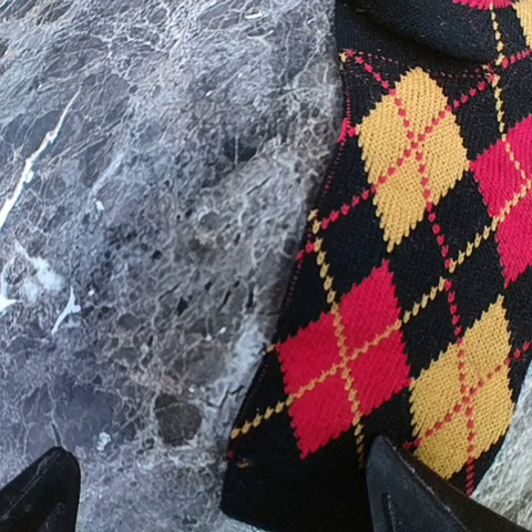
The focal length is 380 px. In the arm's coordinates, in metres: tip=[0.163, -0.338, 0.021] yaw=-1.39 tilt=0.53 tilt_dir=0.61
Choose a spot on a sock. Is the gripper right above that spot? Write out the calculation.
Sock: at (415, 310)
Where the gripper would land: (230, 452)
Gap right in the picture ≈ 0.050 m
Gap up in the picture ≈ 0.040 m
Picture right, in the arm's axes = (cos(yaw), sin(yaw)) = (cos(-1.39), sin(-1.39)) = (0.180, -0.984)
Picture up, in the arm's axes = (-sin(yaw), cos(yaw)) = (0.984, 0.180)
Move = gap right × picture right + gap up × picture up = 0.050 × (0.180, -0.984) + 0.040 × (0.984, 0.180) = (0.048, -0.042) m
Target = tip + move = (0.163, -0.338) + (0.048, -0.042) = (0.211, -0.380) m
Length of the move = √(0.048² + (-0.042)²) = 0.064 m
Lined up (within 0.02 m)? 0.064 ≥ 0.02, so no
